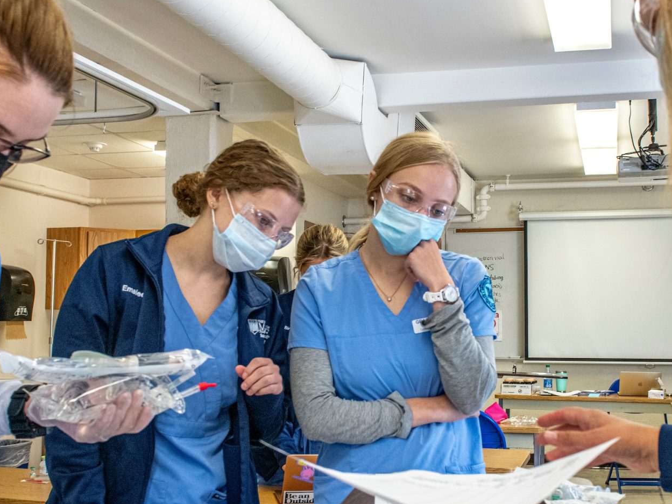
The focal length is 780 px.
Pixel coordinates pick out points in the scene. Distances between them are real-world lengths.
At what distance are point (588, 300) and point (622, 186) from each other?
1.43 m

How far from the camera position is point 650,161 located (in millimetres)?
6113

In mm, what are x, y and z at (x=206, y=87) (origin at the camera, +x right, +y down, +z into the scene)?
(-944, -1199, 5855)

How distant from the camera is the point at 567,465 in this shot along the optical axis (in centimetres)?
68

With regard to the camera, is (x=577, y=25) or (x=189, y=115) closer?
(x=577, y=25)

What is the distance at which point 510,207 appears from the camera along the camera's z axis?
31.2ft

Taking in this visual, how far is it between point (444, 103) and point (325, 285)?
13.0ft

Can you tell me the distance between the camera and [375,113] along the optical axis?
573 cm

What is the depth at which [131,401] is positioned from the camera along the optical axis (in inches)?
50.9

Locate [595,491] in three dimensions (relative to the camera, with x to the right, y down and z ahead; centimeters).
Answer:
(53, 49, 156)

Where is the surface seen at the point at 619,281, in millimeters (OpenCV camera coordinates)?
(3208, 332, 8773)

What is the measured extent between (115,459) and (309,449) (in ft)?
5.12

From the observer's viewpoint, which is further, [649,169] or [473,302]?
[649,169]

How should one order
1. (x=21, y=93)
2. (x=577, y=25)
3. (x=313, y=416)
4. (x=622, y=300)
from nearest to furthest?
(x=21, y=93), (x=313, y=416), (x=577, y=25), (x=622, y=300)

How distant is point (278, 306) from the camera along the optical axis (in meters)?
2.07

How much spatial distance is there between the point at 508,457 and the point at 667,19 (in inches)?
116

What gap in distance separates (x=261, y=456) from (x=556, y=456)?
1.23 m

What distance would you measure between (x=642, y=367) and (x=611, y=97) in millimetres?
4362

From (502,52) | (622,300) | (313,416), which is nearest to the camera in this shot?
(313,416)

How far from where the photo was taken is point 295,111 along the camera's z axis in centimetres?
561

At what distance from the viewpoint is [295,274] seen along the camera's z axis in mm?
5792

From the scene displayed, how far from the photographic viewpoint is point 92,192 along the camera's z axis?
29.6ft

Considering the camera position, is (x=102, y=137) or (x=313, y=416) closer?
(x=313, y=416)
